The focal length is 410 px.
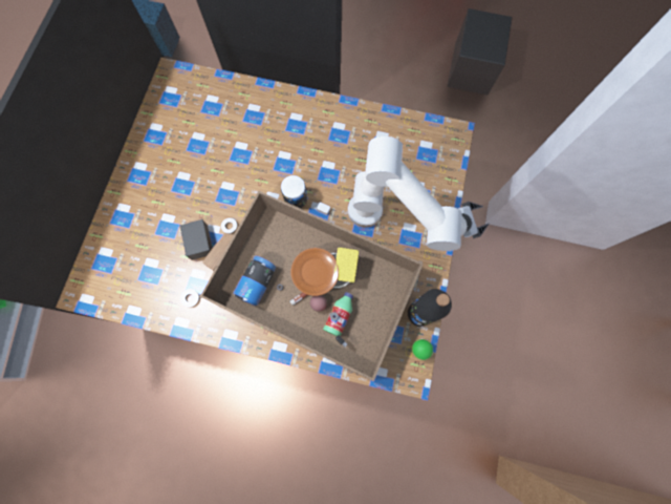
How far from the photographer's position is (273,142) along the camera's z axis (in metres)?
1.571

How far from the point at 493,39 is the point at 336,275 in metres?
1.759

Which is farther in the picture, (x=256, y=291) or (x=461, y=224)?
(x=256, y=291)

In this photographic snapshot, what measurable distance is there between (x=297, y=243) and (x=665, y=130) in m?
1.221

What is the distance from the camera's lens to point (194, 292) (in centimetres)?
139.6

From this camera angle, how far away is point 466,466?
6.283 ft

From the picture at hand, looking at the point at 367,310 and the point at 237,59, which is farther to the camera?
the point at 237,59

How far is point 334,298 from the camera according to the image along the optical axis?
1409 millimetres

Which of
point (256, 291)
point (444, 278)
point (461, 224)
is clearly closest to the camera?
point (461, 224)

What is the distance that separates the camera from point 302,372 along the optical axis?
2025 mm

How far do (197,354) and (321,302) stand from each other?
100.6 cm

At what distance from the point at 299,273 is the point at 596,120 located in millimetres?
1062

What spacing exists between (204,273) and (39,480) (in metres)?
1.412

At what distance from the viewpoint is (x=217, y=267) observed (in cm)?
131.6

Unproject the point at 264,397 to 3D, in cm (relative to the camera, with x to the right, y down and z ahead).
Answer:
(-34.4, 70.6, 199.3)

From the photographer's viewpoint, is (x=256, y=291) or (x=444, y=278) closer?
(x=256, y=291)

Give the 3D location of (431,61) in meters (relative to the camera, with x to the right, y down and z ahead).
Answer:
(0.589, -1.168, 2.516)

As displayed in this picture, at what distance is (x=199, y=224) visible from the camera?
141.7 centimetres

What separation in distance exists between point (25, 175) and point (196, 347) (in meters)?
1.146

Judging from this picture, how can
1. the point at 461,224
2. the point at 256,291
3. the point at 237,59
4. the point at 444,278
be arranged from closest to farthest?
the point at 461,224
the point at 256,291
the point at 444,278
the point at 237,59

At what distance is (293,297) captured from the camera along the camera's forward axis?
1.409 metres

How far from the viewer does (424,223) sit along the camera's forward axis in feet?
3.802

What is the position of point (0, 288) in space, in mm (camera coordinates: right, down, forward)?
(-948, 102, 1161)
